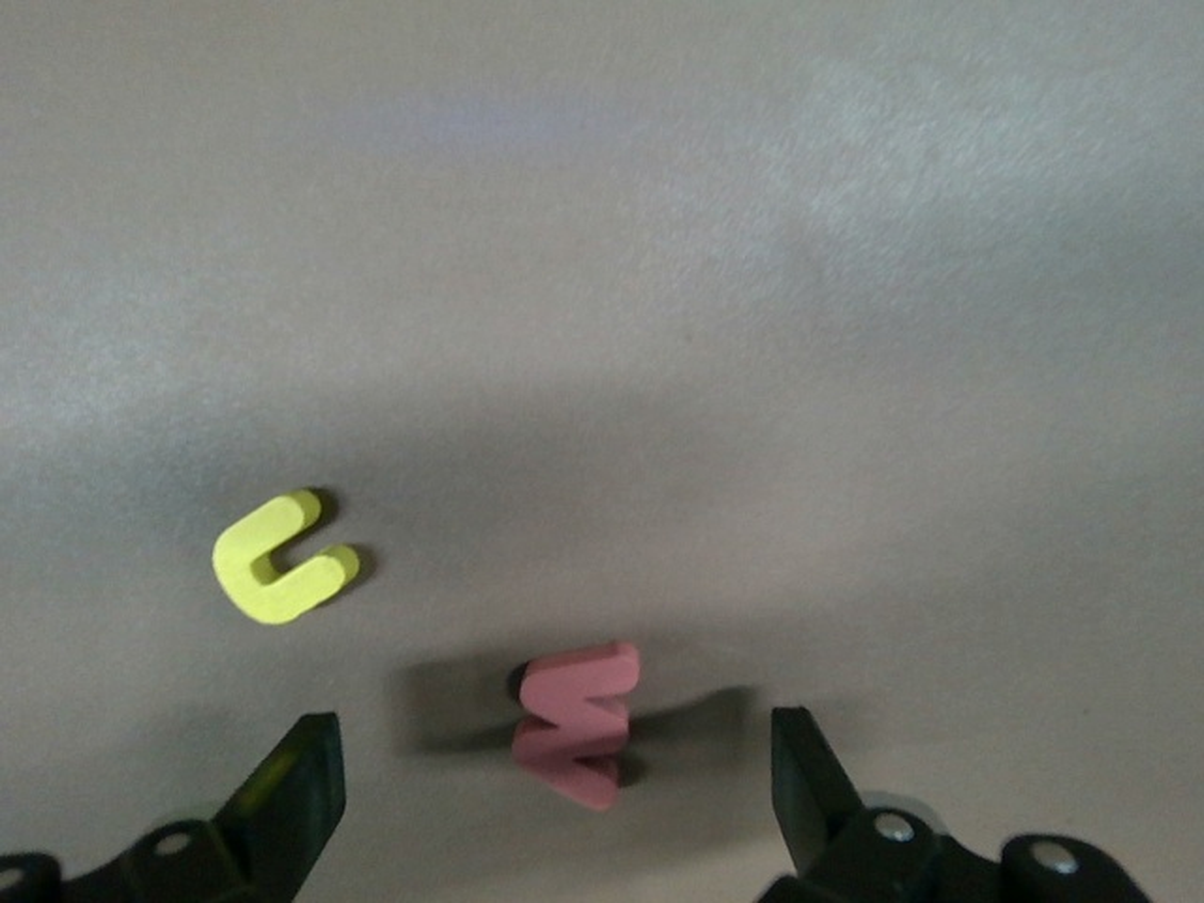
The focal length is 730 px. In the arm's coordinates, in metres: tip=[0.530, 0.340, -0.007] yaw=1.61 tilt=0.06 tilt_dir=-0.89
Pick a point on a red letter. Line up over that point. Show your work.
Red letter: pixel (578, 721)
Spot straight below the gripper: (558, 719)
Gap right in the picture ≈ 0.005 m
Gap up in the picture ≈ 0.005 m
Picture right, in the arm's axes = (cos(yaw), sin(yaw)) = (cos(1.61), sin(1.61)) = (-0.039, 0.999)
Picture up, in the arm's axes = (-sin(yaw), cos(yaw)) = (-0.999, -0.039)
Move = gap right * picture right + gap up * picture up = 0.005 * (-0.039, 0.999) + 0.005 * (-0.999, -0.039) = (-0.005, 0.005) m
Target = tip + move = (0.530, 0.340) + (-0.005, 0.005) = (0.525, 0.345) m
Length of the move = sqrt((-0.005)^2 + 0.005^2) = 0.007 m
Lined up already (within 0.02 m)? 0.007 < 0.02, so yes
